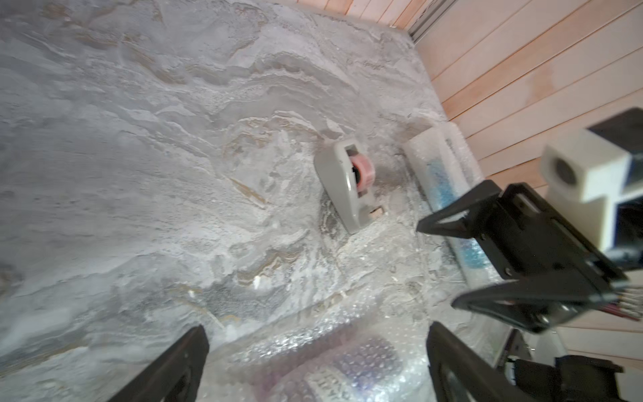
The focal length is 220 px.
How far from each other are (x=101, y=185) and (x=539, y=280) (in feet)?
1.164

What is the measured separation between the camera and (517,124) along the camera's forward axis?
57.0 cm

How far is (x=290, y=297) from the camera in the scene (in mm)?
255

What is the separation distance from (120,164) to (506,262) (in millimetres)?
369

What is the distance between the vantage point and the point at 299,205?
0.292m

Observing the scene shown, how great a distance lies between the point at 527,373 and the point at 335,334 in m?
0.415

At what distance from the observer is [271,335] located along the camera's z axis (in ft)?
0.768

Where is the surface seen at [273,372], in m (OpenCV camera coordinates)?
(-0.042, 0.156, 0.226)

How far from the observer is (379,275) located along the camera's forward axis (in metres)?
0.332

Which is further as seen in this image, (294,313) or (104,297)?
(294,313)

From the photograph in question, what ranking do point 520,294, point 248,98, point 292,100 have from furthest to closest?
point 292,100
point 248,98
point 520,294

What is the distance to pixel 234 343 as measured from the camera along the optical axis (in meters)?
0.216

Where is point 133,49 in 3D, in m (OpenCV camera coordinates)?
(-0.194, -0.157, 0.240)

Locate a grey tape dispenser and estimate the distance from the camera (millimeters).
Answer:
[345, 187], 295 millimeters

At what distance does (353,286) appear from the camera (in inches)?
11.92

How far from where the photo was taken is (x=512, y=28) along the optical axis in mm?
521

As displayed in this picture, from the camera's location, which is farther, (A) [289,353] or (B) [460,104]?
(B) [460,104]

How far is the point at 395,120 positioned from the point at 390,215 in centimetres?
20.5
